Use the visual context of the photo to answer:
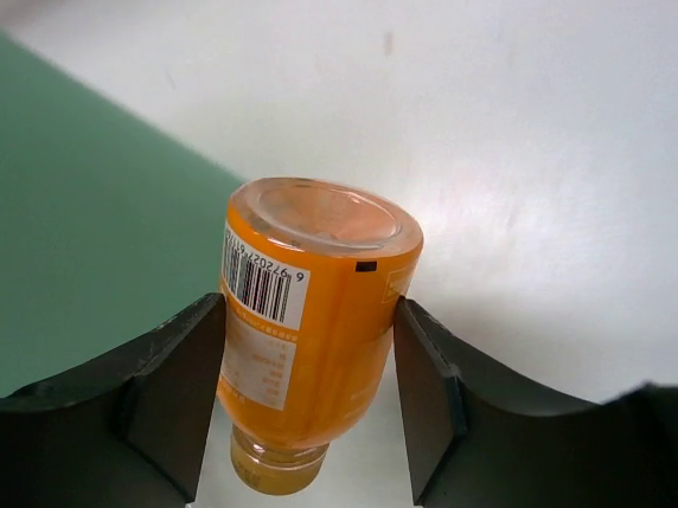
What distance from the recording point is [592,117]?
269 mm

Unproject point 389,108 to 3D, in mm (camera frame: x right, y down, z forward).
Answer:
(35, -102, 325)

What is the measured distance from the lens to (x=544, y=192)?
27.2 centimetres

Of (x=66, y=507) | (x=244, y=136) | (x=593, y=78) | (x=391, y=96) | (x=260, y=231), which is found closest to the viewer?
(x=66, y=507)

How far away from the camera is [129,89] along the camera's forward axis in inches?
17.80

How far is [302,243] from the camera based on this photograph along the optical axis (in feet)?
0.392

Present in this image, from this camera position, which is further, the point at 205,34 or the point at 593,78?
the point at 205,34

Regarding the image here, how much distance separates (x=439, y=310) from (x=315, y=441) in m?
0.160

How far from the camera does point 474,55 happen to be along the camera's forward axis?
306 millimetres

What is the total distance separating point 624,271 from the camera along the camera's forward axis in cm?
24.8

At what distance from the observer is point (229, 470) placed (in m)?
0.103

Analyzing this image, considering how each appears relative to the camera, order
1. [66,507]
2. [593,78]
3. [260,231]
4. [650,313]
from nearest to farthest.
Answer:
[66,507] → [260,231] → [650,313] → [593,78]

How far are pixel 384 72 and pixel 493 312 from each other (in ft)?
0.601

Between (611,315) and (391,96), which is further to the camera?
(391,96)

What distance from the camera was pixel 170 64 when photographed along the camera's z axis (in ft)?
1.419

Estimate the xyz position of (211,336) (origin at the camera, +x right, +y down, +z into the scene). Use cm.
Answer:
(-2.9, 1.9, 10.6)

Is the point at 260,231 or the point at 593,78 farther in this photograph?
the point at 593,78

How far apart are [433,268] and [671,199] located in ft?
0.428

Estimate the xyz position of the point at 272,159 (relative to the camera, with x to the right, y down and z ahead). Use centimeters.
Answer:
(-5.2, -7.4, 36.1)

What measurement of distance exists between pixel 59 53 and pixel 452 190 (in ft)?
1.602

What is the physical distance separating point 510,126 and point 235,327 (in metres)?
0.238

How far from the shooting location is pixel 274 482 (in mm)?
157

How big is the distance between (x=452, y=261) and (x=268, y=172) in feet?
0.522
